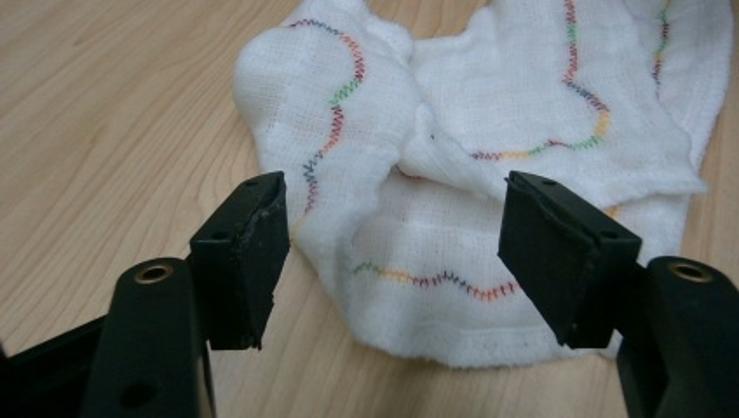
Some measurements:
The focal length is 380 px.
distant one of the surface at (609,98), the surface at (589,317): The surface at (609,98).
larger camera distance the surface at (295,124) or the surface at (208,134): The surface at (208,134).
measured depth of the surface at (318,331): 139 millimeters.
